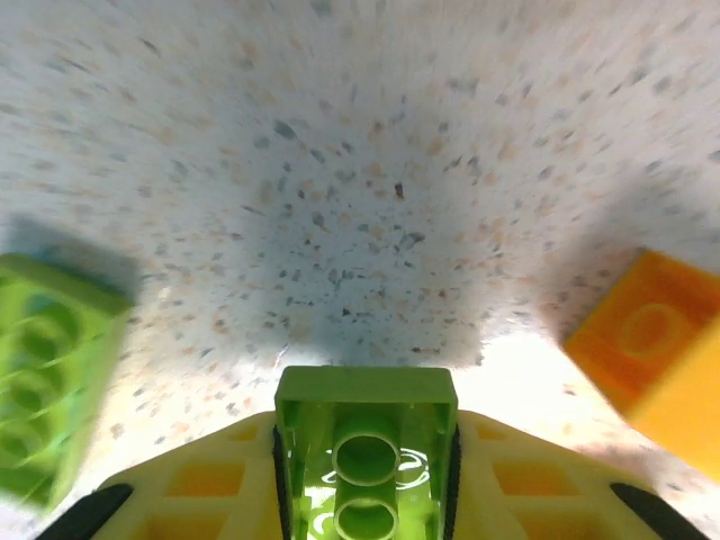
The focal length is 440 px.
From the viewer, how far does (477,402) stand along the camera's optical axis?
11.6 centimetres

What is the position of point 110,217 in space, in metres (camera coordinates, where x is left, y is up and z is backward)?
(0.062, 0.014, -0.107)

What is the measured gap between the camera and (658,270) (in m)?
0.096

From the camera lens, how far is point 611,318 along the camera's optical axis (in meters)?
0.100

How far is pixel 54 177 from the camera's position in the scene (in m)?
0.105

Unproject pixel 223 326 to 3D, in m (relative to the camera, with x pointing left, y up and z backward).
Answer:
(0.036, -0.014, -0.114)

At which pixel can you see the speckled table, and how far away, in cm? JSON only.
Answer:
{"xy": [371, 169], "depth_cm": 10.1}

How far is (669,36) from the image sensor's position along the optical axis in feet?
0.296

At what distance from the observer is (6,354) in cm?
10.9

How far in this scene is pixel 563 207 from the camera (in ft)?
0.331

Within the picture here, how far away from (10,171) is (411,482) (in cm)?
11.7

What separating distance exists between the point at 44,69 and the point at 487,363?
0.412 feet

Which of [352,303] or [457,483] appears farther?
[352,303]

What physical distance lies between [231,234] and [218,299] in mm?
17

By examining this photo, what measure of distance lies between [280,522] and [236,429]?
0.065 ft

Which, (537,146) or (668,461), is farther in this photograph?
(668,461)

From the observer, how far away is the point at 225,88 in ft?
0.320

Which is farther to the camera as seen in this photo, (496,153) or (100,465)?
(100,465)
